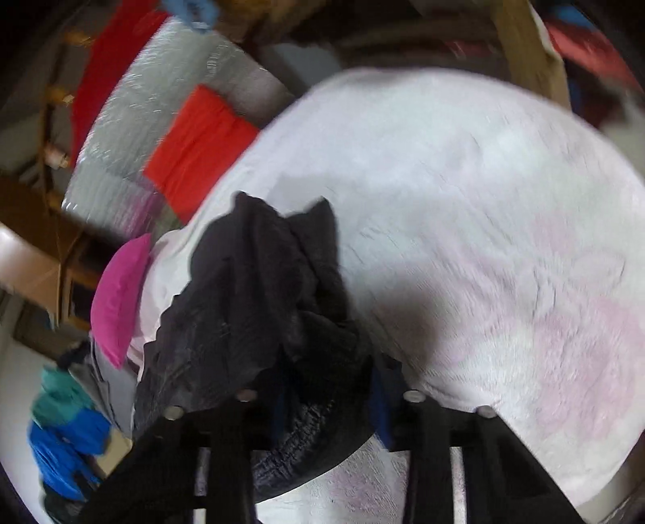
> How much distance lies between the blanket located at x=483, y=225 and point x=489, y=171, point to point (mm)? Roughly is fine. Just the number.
49
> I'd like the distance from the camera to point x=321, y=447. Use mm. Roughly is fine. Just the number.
91
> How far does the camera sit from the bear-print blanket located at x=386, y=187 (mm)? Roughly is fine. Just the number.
no bear-print blanket in view
